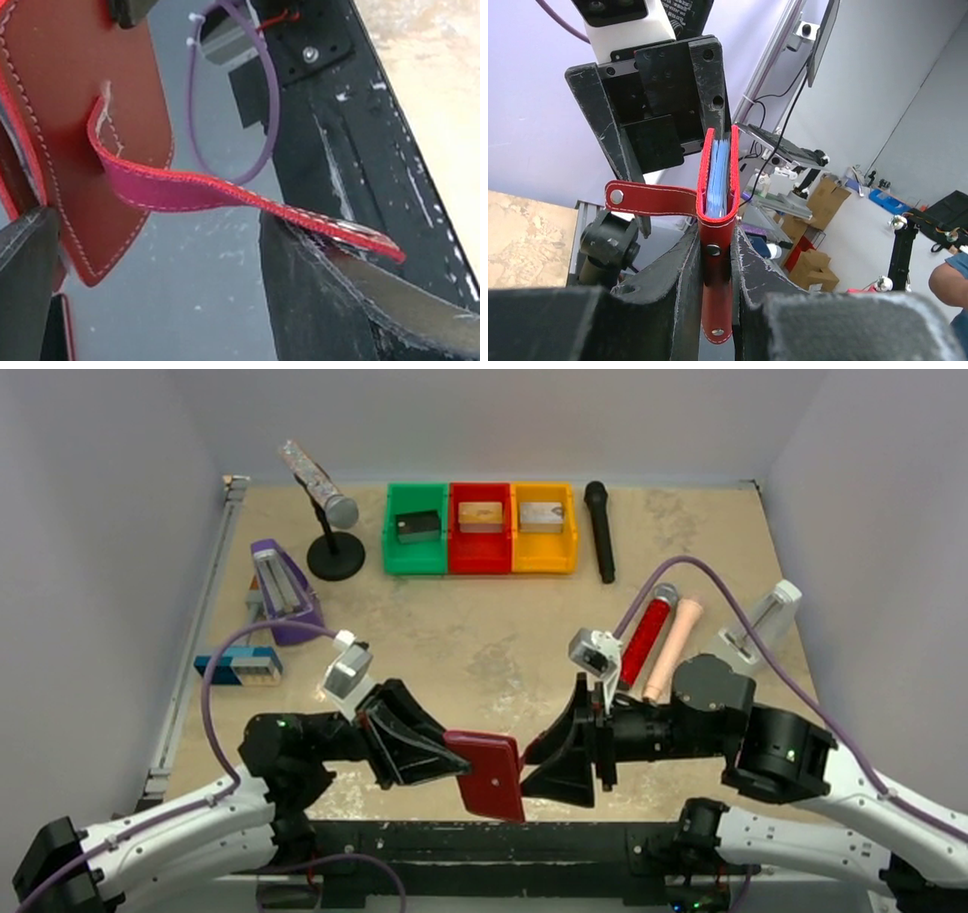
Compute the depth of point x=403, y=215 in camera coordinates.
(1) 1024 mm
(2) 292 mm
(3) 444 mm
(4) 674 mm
3
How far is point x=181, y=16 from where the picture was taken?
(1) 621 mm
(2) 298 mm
1
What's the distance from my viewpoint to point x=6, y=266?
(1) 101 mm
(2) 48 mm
1
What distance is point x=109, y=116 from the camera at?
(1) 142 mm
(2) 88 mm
1
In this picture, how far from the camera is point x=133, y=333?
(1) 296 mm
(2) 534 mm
2
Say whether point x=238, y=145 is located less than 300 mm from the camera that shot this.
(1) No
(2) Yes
1
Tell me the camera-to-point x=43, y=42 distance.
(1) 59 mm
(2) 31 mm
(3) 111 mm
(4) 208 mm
3
